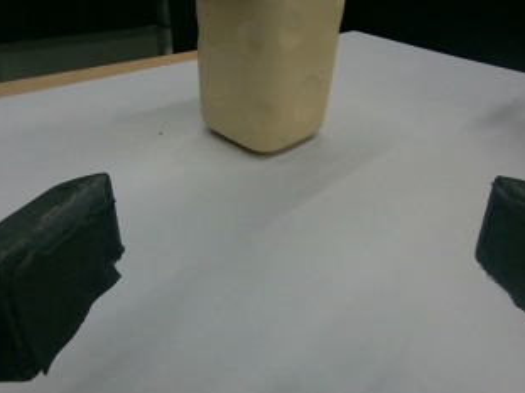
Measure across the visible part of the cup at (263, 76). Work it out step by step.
Actual span ≈ 9.7 cm
Endpoints: (200, 76), (331, 76)
Apparent span = 331 - 200 = 131 px
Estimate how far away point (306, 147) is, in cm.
29.2
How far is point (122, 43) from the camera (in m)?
1.62
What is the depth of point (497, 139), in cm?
33.5
